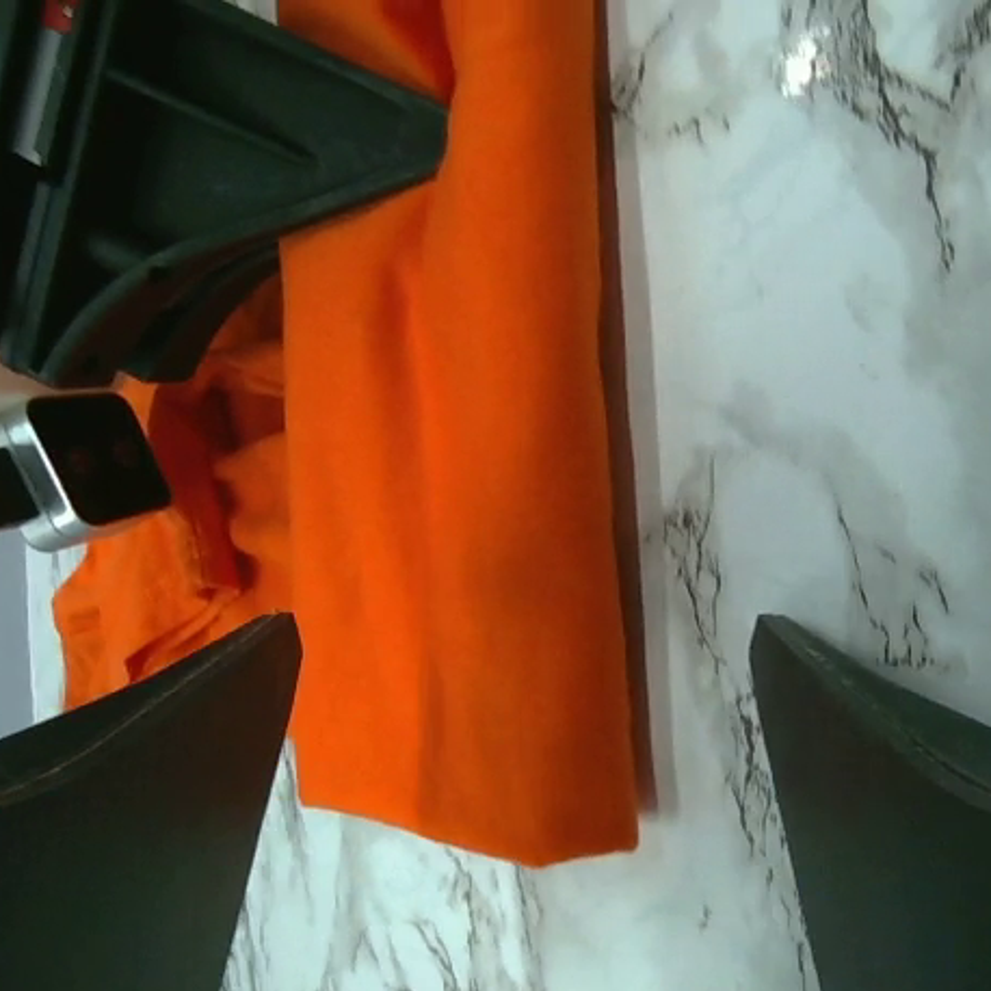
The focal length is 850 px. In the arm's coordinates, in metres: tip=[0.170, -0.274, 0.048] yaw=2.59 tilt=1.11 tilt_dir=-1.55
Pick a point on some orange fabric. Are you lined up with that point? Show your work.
Orange fabric: at (423, 509)
Spot straight below the gripper: (614, 624)
Offset right in the image ≈ -0.041 m
Offset up in the image ≈ 0.023 m
Image right, in the arm's axes = (cos(yaw), sin(yaw)) = (cos(2.59), sin(2.59)) = (-0.852, 0.524)
Image up, in the arm's axes = (-sin(yaw), cos(yaw)) = (-0.524, -0.852)
Move = offset right × image right + offset up × image up = -0.041 × (-0.852, 0.524) + 0.023 × (-0.524, -0.852) = (0.023, -0.041) m
New position = tip + move = (0.170, -0.274) + (0.023, -0.041) = (0.193, -0.315) m
Distance to move = √(0.023² + (-0.041)²) = 0.047 m
Lined up (within 0.02 m)? 0.047 ≥ 0.02, so no
